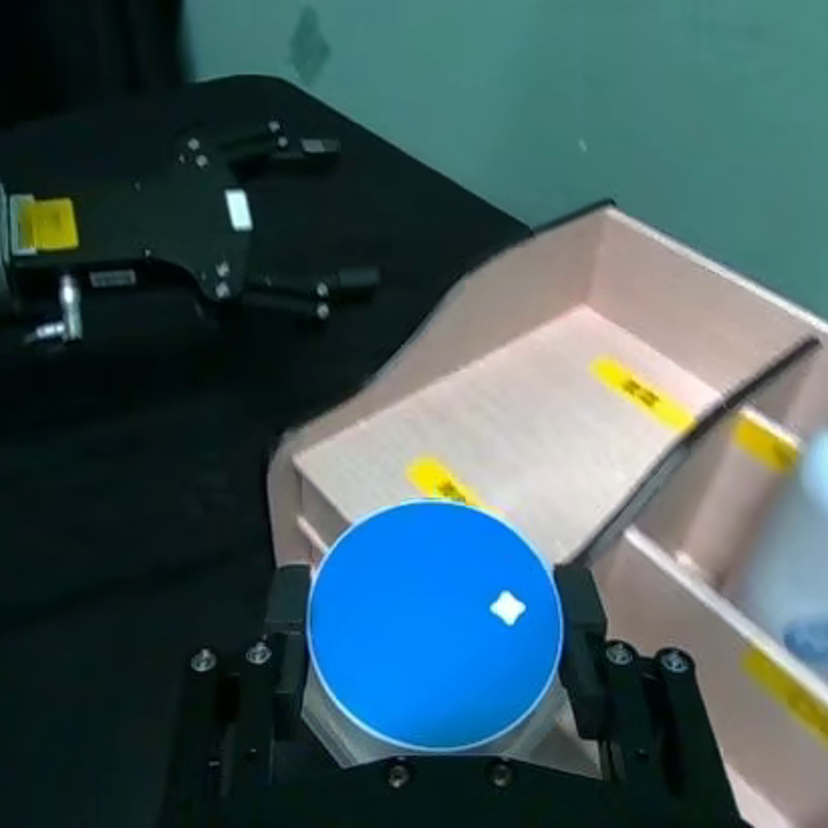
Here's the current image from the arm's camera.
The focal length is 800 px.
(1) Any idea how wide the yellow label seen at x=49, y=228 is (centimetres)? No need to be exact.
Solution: 2 cm
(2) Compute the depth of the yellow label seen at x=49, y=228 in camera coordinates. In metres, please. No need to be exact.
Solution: 0.32 m
